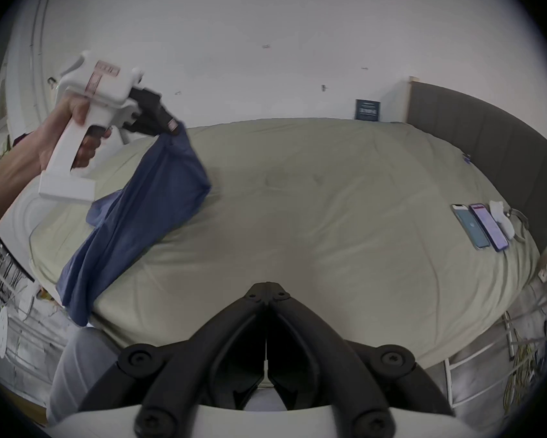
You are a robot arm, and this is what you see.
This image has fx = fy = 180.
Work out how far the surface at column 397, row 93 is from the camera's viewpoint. 84.9 centimeters.
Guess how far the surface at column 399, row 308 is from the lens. 20.1 centimeters.
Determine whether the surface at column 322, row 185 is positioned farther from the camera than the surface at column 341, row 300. Yes.
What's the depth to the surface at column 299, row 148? 57.8 centimeters.
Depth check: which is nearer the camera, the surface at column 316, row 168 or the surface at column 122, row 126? The surface at column 122, row 126.
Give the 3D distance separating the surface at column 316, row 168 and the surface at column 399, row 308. 38.1 centimeters.
